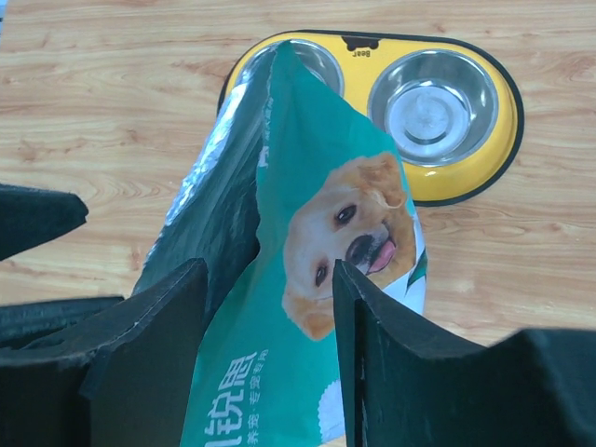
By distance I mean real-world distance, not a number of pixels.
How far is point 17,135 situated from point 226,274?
644 millimetres

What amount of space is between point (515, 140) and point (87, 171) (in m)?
0.577

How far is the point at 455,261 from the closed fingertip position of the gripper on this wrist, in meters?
0.378

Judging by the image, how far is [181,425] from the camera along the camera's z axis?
0.355 ft

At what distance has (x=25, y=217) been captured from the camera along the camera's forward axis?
5.87 inches

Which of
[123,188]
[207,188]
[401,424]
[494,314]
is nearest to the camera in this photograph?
[401,424]

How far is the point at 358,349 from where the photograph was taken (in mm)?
85

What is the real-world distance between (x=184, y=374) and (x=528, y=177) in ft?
1.557

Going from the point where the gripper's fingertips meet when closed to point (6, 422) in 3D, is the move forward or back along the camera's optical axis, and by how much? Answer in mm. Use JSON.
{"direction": "back", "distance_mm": 103}

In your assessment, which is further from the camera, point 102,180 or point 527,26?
point 102,180

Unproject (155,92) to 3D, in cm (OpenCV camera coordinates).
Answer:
(-20.9, -19.3, 57.7)

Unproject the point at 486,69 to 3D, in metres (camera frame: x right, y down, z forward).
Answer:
(0.210, -0.172, 0.452)

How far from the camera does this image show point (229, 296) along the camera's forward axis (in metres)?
0.160

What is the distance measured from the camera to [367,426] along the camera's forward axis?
0.076 metres

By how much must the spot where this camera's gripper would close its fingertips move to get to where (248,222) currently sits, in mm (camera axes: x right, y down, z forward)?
(-6, -18, 4)

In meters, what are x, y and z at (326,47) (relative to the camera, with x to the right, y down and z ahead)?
(0.034, -0.215, 0.487)

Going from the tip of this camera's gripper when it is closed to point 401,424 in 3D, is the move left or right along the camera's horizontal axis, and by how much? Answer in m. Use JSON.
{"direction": "right", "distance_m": 0.029}

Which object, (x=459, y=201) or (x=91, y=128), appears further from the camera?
(x=91, y=128)

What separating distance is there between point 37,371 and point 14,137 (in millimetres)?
725

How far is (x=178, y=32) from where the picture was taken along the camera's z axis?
584 mm

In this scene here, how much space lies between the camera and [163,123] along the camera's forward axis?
56.7cm

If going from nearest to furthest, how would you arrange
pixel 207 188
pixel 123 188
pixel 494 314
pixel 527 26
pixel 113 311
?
pixel 113 311
pixel 207 188
pixel 494 314
pixel 527 26
pixel 123 188

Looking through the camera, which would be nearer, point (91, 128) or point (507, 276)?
point (507, 276)

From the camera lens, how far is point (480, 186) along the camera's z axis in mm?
471

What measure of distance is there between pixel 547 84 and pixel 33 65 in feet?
2.447

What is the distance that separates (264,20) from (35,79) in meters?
0.386

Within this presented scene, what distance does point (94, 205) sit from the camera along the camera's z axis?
0.570 metres
